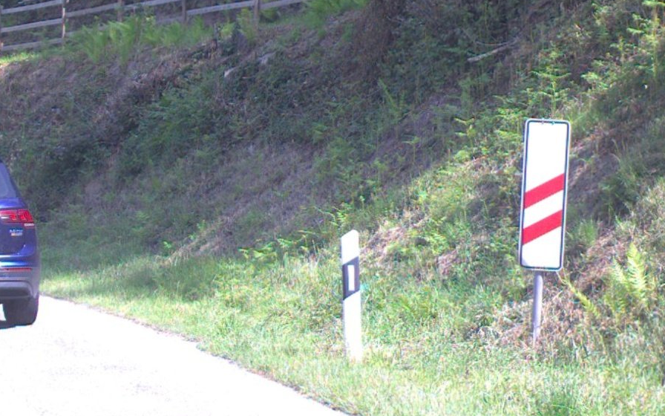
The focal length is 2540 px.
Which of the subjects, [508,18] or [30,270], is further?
[508,18]

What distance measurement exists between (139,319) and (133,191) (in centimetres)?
1162

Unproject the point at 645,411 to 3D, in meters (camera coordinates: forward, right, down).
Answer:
(12.83, 1.58, 1.02)

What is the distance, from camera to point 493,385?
15.6 meters

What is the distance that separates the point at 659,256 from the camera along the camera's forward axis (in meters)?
17.0

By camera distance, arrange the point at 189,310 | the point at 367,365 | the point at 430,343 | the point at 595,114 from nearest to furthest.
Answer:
the point at 367,365 → the point at 430,343 → the point at 595,114 → the point at 189,310

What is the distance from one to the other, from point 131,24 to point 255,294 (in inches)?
704

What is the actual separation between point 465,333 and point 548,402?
4.00 metres

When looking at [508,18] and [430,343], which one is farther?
[508,18]

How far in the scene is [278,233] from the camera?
27308 mm

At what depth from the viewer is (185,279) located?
27242 mm

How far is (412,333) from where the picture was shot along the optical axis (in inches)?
746

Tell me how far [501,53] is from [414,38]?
2485mm

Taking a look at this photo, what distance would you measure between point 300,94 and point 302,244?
511cm

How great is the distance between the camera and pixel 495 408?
14081 millimetres

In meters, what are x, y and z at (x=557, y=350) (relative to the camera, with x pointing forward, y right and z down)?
(16.56, 1.46, 0.92)

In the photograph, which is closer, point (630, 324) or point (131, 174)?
point (630, 324)

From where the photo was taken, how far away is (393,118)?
27757mm

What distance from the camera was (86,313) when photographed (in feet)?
79.5

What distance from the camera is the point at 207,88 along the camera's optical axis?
117 feet

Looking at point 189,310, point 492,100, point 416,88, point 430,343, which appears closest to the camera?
point 430,343

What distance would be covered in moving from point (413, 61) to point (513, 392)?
14.0 meters

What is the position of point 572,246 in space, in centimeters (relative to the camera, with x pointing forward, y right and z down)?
(1695, 160, 25)
